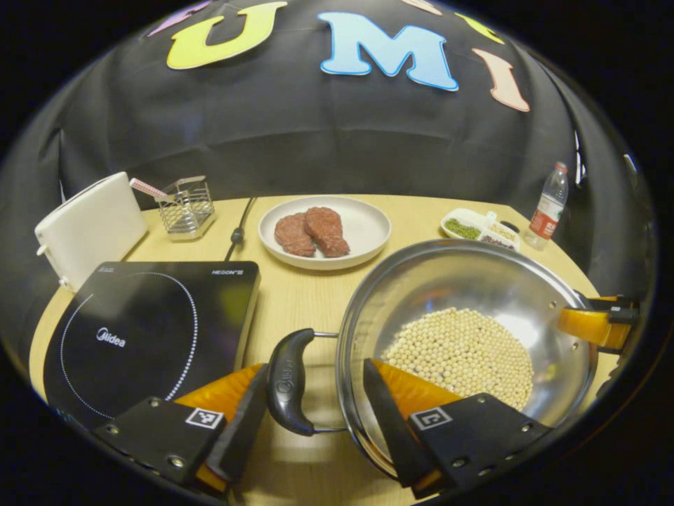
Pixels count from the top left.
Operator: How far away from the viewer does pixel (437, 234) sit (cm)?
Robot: Somewhere near 40.5 cm.
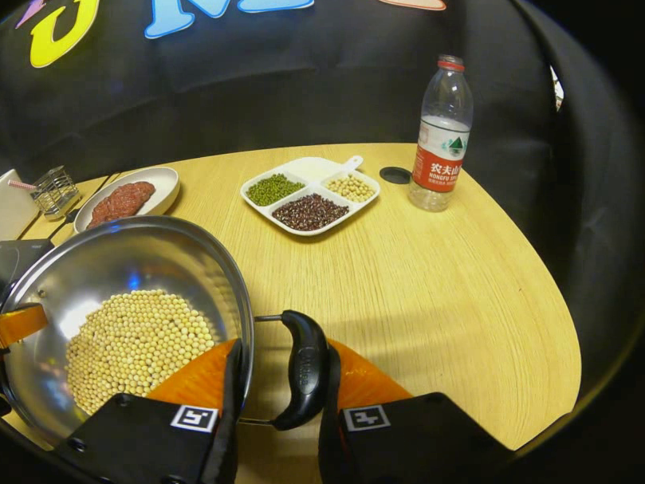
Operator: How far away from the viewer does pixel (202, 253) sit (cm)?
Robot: Somewhere near 18.6 cm.
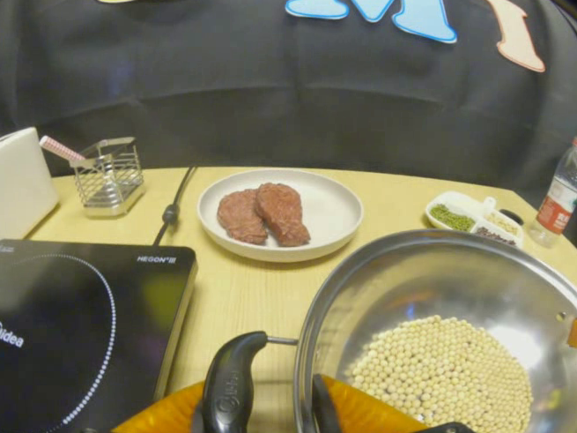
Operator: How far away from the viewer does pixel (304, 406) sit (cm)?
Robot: Somewhere near 9.7 cm.
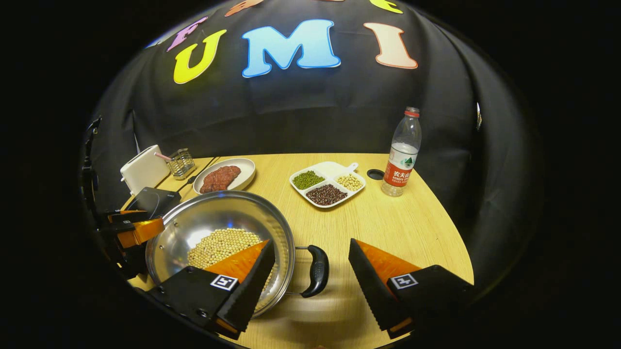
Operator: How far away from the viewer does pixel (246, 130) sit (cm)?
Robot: Somewhere near 57.0 cm.
